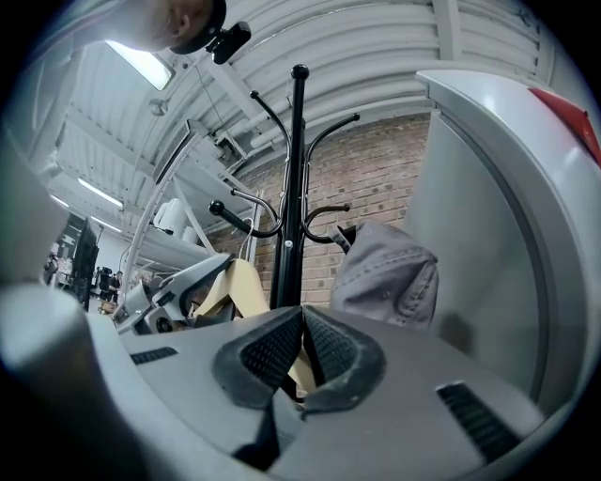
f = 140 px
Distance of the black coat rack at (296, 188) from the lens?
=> Roughly 23.3 cm
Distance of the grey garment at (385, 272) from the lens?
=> Roughly 11.4 cm
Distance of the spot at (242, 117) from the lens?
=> Roughly 125.8 cm
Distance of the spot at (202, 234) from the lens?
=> Roughly 60.4 cm
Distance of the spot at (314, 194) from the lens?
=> Roughly 94.4 cm
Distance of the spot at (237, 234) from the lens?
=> Roughly 119.4 cm
